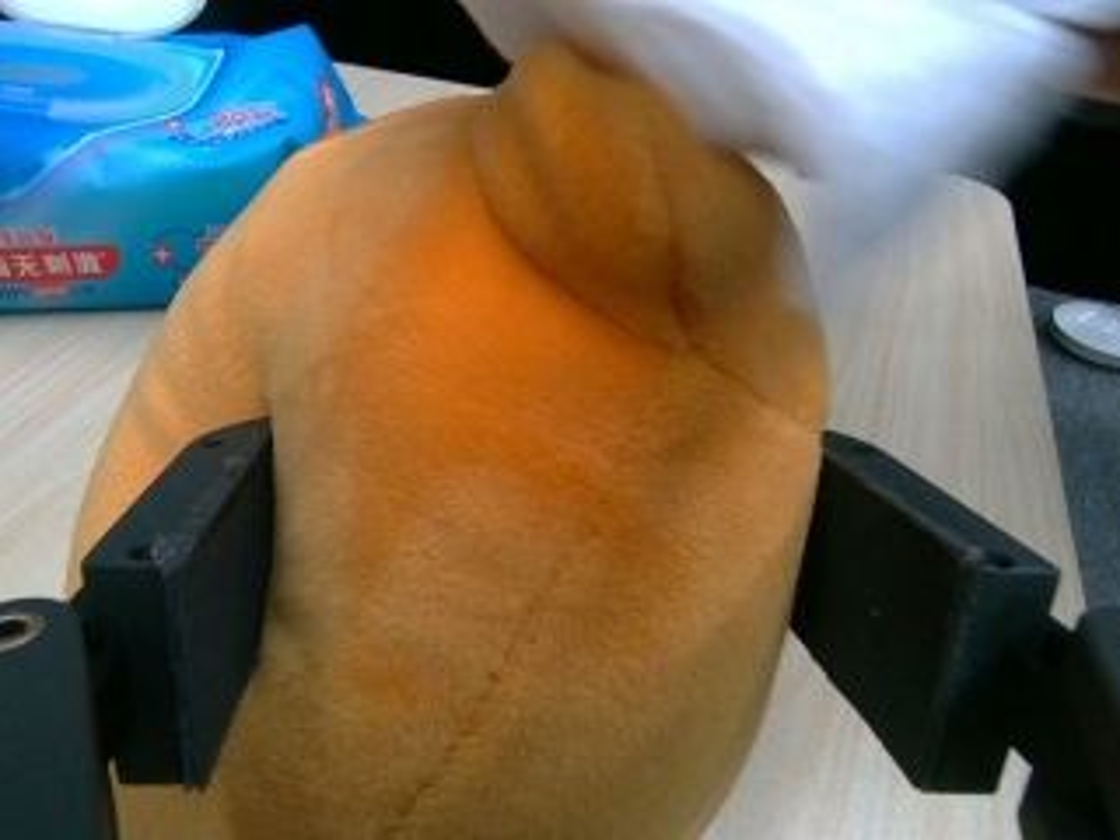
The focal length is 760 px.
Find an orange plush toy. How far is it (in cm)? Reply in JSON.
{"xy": [498, 302], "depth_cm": 7.5}
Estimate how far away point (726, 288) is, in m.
0.072
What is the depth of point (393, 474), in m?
0.077
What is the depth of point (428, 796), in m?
0.075
